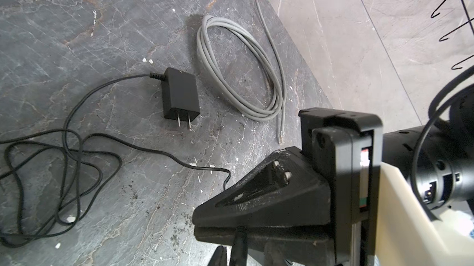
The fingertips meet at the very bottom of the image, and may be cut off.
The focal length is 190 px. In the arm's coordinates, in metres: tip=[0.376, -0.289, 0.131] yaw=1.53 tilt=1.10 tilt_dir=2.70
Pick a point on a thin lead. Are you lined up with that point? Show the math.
Thin lead: at (99, 135)
Going straight down, the gripper lands at: (166, 259)
Offset right in the picture ~ -0.079 m
Offset up in the picture ~ 0.092 m
Picture right, in the arm's axes = (cos(yaw), sin(yaw)) = (cos(1.53), sin(1.53)) = (0.041, 0.999)
Picture up, in the arm's axes = (-sin(yaw), cos(yaw)) = (-0.999, 0.041)
Move = offset right * picture right + offset up * picture up = -0.079 * (0.041, 0.999) + 0.092 * (-0.999, 0.041) = (-0.095, -0.075) m
Target = tip + move = (0.376, -0.289) + (-0.095, -0.075) = (0.281, -0.364) m
Distance to move = sqrt((-0.095)**2 + (-0.075)**2) = 0.121 m
Lined up (within 0.02 m)? 0.121 >= 0.02, so no
